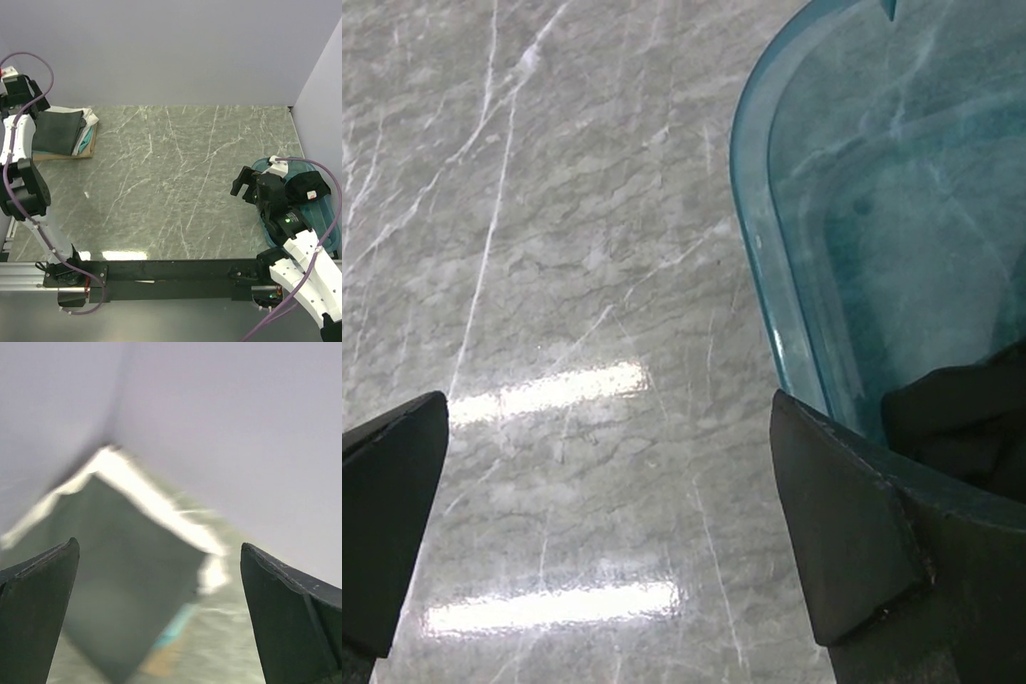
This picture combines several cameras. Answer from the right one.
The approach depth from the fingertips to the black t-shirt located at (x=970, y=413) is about 1.1 inches.
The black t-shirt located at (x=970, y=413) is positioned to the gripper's right.
